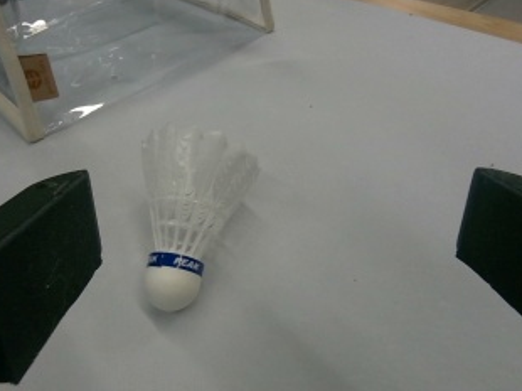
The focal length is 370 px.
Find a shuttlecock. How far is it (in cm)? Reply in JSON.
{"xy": [201, 171], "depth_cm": 17.0}
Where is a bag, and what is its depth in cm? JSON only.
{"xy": [58, 49], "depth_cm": 36.6}
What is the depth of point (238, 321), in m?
0.168
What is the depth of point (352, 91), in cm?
29.2
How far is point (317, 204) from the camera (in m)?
0.214
